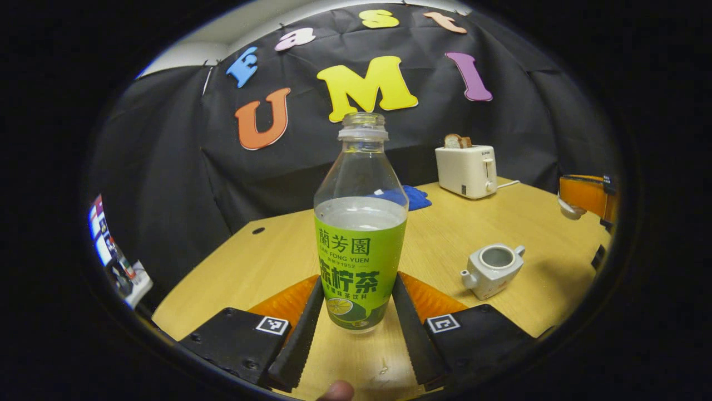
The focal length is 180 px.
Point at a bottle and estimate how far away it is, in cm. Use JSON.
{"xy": [359, 198], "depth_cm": 9.3}
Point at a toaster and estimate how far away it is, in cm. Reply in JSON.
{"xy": [465, 165], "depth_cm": 40.5}
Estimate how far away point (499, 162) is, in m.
0.572
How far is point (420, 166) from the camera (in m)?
0.636
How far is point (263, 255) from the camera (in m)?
0.381
